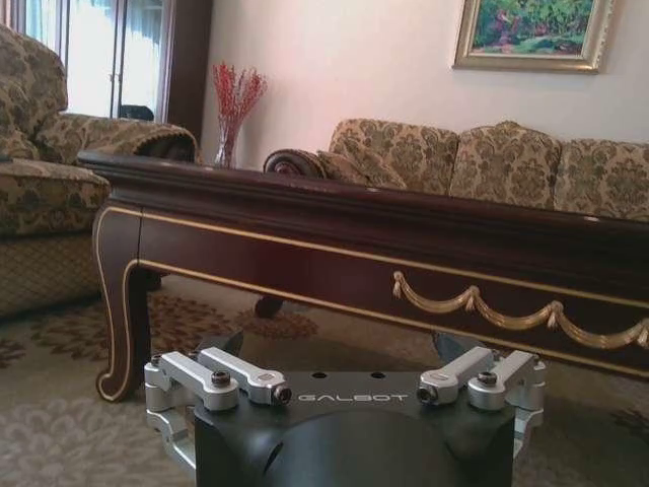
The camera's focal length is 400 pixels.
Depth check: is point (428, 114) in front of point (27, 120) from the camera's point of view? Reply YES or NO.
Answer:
NO.
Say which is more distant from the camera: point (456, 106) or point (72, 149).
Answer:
Point (456, 106).
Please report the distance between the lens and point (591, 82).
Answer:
7.1 ft.
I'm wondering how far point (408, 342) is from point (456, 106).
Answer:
5.4 ft.
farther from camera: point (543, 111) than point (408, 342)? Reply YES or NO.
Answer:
YES.
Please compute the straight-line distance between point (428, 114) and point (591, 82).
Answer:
2.9 ft.
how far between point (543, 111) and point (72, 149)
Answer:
7.8 ft.
